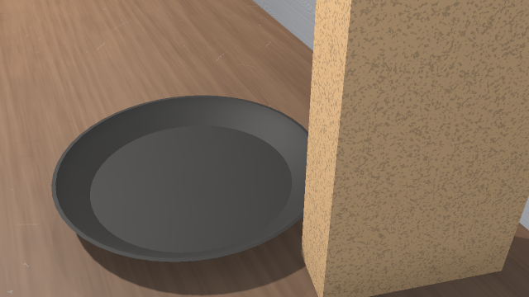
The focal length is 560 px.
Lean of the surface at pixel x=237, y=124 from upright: 56°
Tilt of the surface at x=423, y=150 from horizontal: 90°
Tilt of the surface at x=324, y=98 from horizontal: 90°
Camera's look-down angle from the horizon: 36°
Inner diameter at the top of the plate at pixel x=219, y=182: 19 centimeters
